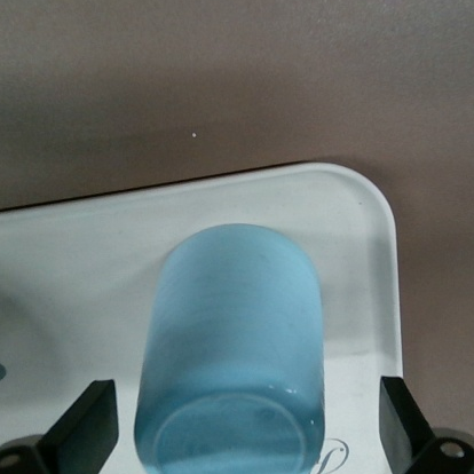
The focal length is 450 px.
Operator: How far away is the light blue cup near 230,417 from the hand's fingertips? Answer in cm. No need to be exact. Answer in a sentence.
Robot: Right now, the light blue cup near 230,417 is 4 cm from the gripper tips.
